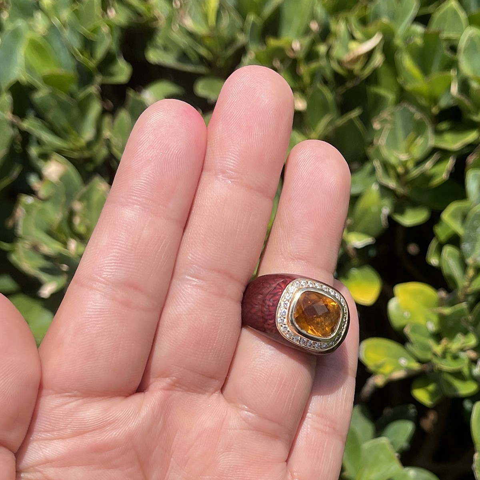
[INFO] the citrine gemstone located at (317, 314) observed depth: 189mm
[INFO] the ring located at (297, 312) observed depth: 189mm
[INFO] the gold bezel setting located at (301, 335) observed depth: 188mm
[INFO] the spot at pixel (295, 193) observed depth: 198mm
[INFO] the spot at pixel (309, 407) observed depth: 199mm
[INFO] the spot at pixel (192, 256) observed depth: 191mm
